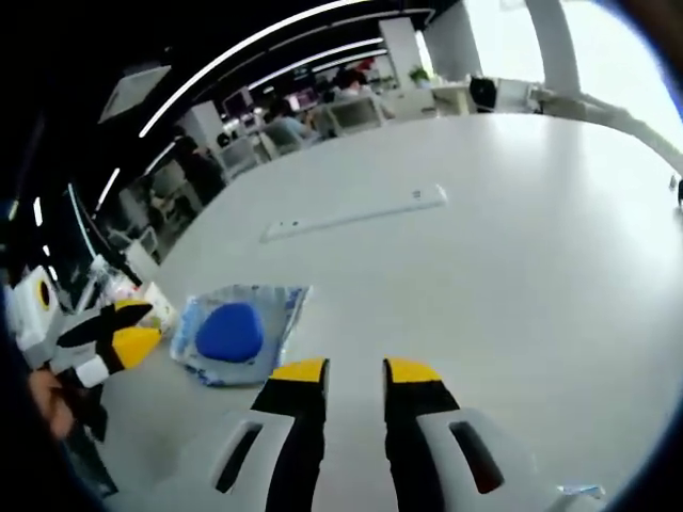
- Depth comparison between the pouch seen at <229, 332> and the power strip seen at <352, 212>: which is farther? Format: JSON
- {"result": "power strip"}
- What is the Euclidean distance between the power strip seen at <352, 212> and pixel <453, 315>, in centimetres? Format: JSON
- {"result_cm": 21.5}
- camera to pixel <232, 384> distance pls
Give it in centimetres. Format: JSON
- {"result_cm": 17.1}
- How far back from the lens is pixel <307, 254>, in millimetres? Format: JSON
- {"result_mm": 293}
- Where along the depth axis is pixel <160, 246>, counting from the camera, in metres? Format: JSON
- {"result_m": 2.712}
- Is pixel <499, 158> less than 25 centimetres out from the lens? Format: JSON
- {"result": false}
